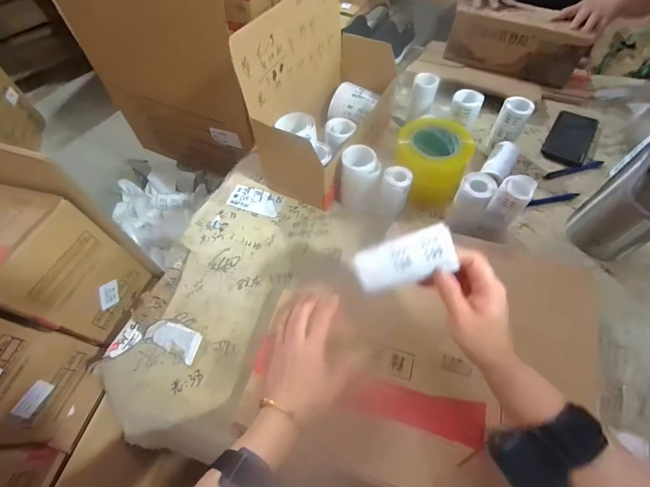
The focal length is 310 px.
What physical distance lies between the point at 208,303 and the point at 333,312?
206mm

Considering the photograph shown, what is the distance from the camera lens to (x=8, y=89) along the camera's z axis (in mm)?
1581

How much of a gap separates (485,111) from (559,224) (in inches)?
13.35

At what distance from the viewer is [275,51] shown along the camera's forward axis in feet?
1.56

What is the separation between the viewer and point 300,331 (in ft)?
1.29

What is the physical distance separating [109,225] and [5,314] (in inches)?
5.97

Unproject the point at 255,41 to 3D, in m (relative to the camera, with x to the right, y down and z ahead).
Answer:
(-0.096, -0.279, 0.434)

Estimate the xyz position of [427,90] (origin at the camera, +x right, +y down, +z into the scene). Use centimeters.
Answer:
(20.6, -30.7, 63.1)

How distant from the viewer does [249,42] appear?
425 mm

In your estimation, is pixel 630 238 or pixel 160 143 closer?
pixel 630 238

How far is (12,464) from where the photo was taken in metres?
0.37

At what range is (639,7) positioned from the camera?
829mm

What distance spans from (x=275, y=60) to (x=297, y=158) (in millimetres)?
148

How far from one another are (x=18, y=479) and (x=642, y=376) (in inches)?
32.08

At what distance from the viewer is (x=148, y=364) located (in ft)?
1.41

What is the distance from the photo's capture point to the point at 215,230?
0.55 meters

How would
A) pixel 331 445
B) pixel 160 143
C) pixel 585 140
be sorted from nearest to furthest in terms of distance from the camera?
1. pixel 331 445
2. pixel 585 140
3. pixel 160 143

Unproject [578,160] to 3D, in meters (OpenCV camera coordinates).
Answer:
(0.509, -0.166, 0.632)

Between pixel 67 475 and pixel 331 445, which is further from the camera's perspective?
pixel 67 475

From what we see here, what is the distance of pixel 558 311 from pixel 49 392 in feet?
2.21

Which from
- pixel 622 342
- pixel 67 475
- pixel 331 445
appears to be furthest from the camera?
pixel 622 342

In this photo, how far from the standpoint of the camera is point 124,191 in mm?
974

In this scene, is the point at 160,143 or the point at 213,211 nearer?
the point at 213,211
